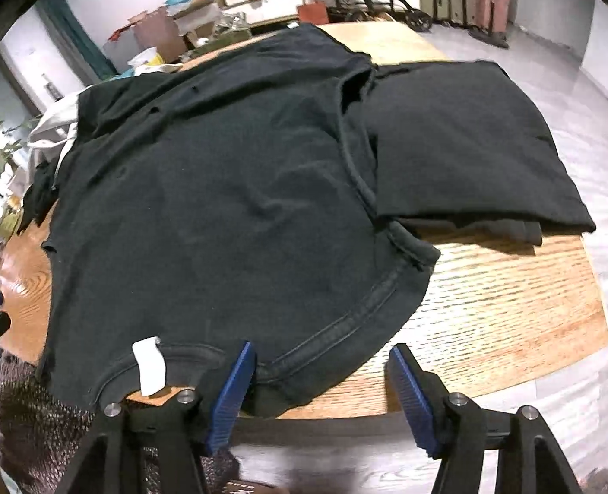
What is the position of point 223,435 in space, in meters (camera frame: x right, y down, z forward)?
(-0.028, 0.061, 0.069)

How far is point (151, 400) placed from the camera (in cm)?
14.9

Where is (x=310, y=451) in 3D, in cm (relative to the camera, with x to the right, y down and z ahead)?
(0.8, 45.4, 46.4)

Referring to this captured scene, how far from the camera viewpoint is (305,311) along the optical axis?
15.6 centimetres

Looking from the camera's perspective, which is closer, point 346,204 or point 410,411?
point 410,411

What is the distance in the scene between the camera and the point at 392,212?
160 mm

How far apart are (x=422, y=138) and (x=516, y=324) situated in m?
0.150

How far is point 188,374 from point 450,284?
0.178 metres

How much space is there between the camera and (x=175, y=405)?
0.067 meters

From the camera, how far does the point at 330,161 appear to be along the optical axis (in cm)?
20.9

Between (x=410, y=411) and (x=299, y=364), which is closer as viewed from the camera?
(x=410, y=411)

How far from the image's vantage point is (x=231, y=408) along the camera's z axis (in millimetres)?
80

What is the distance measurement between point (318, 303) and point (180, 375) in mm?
102

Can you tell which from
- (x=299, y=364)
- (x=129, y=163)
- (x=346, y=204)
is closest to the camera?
(x=299, y=364)

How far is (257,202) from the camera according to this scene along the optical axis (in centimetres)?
20.6

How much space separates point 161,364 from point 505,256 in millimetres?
249

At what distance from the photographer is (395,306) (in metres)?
0.148

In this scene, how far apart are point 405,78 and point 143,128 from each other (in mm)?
379

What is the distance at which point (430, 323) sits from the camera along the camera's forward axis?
5.67 inches

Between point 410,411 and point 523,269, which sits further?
point 523,269

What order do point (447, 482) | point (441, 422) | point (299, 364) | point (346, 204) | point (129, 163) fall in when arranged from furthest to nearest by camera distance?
point (129, 163), point (346, 204), point (299, 364), point (441, 422), point (447, 482)

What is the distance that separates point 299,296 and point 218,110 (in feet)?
0.920

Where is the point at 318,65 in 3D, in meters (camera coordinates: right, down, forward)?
(0.015, -0.243, 0.294)
